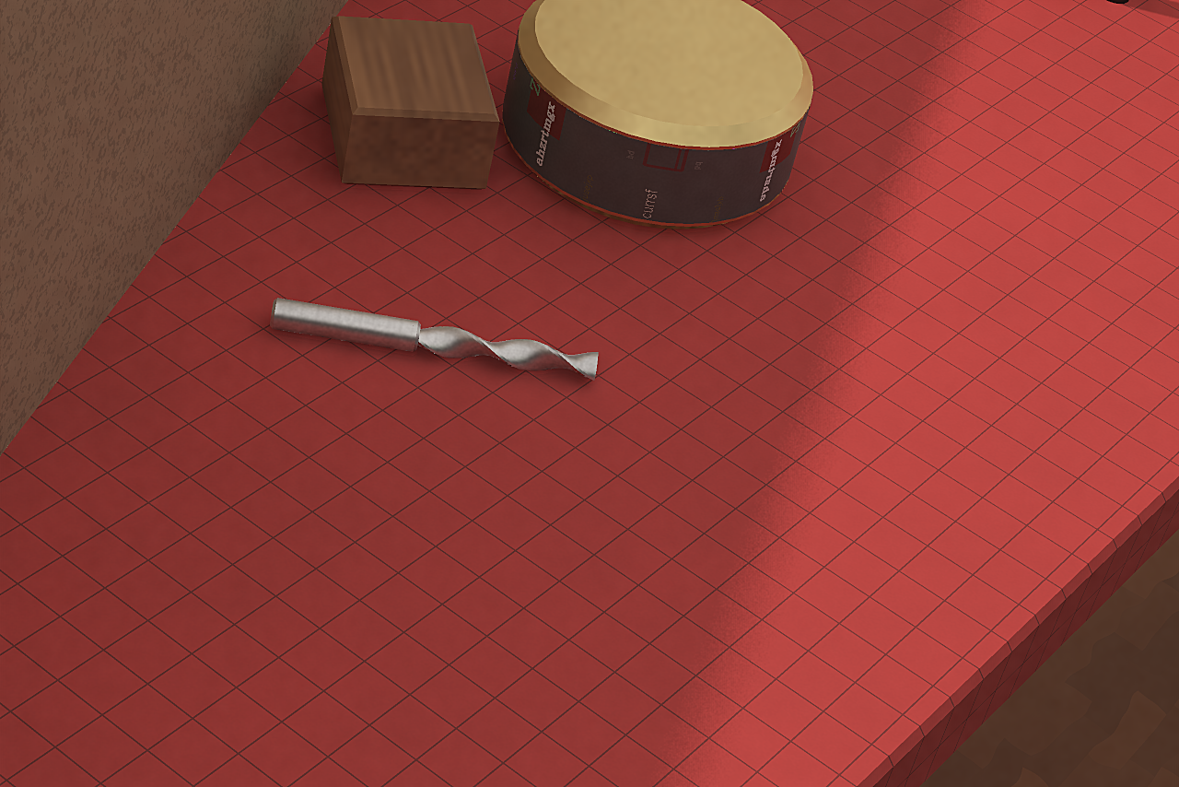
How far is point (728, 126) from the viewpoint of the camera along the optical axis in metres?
0.722

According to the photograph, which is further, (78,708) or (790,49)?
(790,49)

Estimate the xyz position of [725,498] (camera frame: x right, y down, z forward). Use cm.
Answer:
(3.4, 2.6, 65.8)

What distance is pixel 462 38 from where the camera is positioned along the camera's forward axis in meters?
0.748

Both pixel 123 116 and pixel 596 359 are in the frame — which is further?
pixel 596 359

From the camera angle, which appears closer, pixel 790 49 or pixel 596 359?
pixel 596 359

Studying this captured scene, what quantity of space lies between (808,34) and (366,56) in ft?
0.550

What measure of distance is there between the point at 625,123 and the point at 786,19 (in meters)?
0.140

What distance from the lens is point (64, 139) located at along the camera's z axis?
0.591 m

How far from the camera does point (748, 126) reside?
0.725 m

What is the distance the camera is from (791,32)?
2.738ft

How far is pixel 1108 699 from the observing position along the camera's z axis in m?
1.663

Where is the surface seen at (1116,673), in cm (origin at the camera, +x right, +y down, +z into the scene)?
(33.3, 17.7, 168.3)

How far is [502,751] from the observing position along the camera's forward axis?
1.903 ft

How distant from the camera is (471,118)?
2.364ft

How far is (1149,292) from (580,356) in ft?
0.600

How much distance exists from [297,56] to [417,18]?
0.051 m
